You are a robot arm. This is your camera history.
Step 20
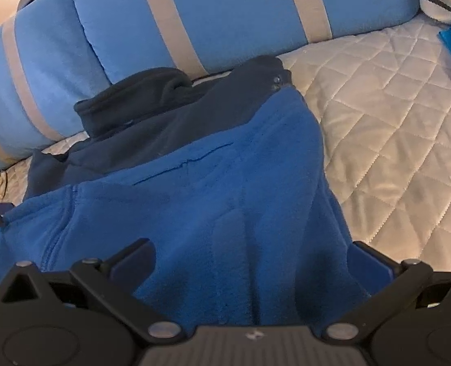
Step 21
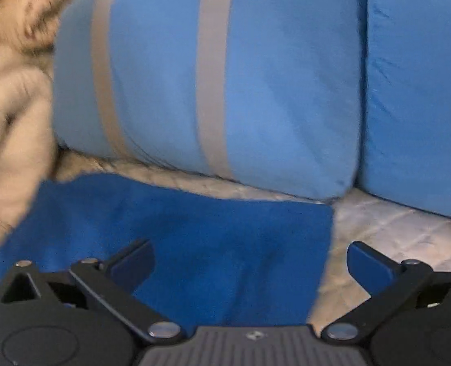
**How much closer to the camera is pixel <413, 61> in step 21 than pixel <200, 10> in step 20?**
6.7 inches

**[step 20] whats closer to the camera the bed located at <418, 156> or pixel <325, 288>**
pixel <325, 288>

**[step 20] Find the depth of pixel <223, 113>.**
14.4 inches

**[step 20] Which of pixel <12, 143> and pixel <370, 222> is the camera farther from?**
pixel <12, 143>

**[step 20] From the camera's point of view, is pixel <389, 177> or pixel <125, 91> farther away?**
pixel <125, 91>

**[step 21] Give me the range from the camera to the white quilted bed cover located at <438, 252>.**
12.2 inches

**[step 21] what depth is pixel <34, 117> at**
19.7 inches

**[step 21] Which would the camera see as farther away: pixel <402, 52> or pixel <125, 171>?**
pixel <125, 171>

